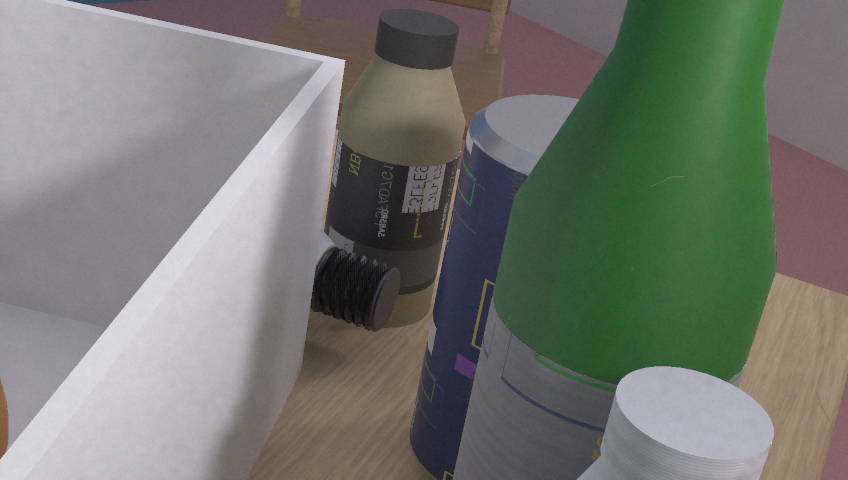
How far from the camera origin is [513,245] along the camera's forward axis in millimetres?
277

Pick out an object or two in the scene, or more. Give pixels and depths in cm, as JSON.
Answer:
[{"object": "bottle", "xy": [400, 156], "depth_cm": 46.4}]

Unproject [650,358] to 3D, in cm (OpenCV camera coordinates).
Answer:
(4.7, 2.5, 26.3)

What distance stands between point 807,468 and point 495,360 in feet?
0.718

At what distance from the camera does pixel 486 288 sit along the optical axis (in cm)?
37.4

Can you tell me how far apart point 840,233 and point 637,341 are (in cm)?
297.0

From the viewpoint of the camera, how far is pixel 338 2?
4.104m

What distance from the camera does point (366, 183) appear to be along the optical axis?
0.472 m

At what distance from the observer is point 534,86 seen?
367.5 centimetres

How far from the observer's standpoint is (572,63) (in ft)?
12.903

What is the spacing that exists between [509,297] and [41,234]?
0.753 ft

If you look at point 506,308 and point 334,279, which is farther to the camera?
point 334,279

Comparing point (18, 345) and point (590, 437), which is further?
point (18, 345)

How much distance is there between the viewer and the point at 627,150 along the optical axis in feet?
0.839

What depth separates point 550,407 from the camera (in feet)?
0.899

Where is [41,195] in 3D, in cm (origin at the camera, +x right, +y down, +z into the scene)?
(-13.4, -1.6, 44.1)

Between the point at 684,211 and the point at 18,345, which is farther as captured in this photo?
the point at 18,345

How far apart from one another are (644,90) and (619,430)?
0.069m
